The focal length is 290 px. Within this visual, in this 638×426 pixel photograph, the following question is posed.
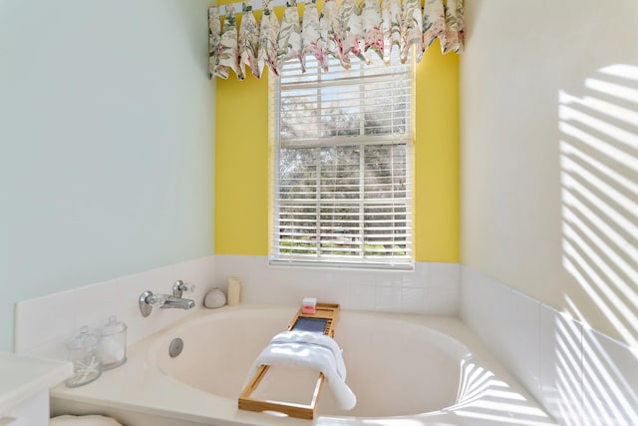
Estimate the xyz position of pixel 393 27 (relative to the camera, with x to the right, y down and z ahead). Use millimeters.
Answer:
(431, -1076, 1658)

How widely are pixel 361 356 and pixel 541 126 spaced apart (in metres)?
1.39

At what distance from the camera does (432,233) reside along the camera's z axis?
1.76m

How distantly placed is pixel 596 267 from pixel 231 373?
1754 millimetres

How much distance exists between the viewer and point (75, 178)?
1.10 meters

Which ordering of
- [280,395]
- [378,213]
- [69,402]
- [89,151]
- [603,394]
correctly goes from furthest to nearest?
[378,213] → [280,395] → [89,151] → [69,402] → [603,394]

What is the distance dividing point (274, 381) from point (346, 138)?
1495 mm

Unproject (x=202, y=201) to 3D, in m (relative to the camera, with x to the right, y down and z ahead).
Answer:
(-0.77, -0.08, 1.90)

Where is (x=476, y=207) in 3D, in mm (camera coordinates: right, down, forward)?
(813, -31, 1480)

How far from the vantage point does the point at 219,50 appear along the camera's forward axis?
188 centimetres

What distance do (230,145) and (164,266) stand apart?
93 centimetres

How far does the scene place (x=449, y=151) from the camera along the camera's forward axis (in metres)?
1.73

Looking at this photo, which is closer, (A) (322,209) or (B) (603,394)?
(B) (603,394)

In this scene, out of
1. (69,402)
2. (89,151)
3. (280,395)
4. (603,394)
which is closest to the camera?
(603,394)

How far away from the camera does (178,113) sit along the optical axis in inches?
65.4

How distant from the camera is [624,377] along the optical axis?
0.63 meters

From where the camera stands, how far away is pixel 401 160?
5.99 ft

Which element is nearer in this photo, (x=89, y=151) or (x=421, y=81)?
(x=89, y=151)

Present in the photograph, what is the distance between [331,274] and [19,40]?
66.9 inches

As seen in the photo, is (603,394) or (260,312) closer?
(603,394)

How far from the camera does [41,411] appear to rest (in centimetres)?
57

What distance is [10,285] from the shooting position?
2.97 feet

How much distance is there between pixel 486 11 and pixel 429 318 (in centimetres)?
163
